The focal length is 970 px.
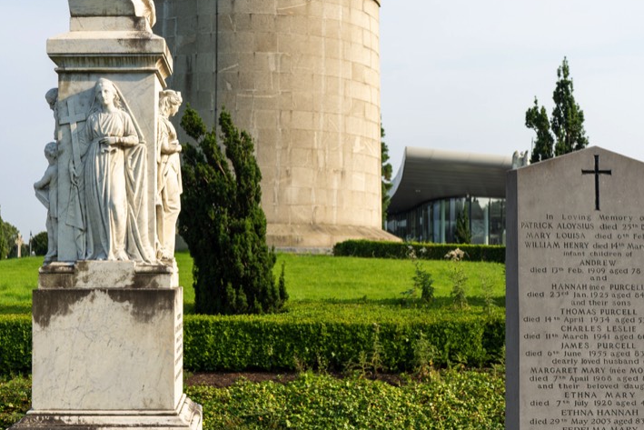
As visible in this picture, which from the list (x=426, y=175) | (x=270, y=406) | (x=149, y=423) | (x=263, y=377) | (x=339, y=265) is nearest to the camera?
(x=149, y=423)

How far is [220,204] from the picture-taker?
43.3 feet

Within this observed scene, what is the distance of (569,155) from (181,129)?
17.4 m

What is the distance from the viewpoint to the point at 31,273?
20249 mm

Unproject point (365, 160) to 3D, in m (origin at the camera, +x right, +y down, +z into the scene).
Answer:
(1.11, -1.39, 24.71)

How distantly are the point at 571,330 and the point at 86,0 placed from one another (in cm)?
384

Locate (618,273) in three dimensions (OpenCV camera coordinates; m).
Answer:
(1.98, 0.39, 6.52)

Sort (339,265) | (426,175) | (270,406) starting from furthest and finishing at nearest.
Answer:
(426,175), (339,265), (270,406)

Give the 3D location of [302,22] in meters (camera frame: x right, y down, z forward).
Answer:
(-0.48, -4.62, 23.12)

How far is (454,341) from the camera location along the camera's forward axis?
12011 millimetres

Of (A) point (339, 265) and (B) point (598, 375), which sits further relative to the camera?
(A) point (339, 265)

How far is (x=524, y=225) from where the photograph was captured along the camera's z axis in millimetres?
6480

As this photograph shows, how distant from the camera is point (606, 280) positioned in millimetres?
6510

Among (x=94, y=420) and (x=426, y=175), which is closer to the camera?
(x=94, y=420)

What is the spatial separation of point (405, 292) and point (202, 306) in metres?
3.62

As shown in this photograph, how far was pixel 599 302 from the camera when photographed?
6.49m

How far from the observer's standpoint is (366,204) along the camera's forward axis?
82.0 ft

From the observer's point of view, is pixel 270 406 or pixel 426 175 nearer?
pixel 270 406

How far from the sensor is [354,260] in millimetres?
20700

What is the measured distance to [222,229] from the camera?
508 inches

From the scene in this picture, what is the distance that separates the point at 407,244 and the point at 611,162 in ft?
53.3

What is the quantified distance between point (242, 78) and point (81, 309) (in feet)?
57.9

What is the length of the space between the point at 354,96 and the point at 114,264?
18.7 meters
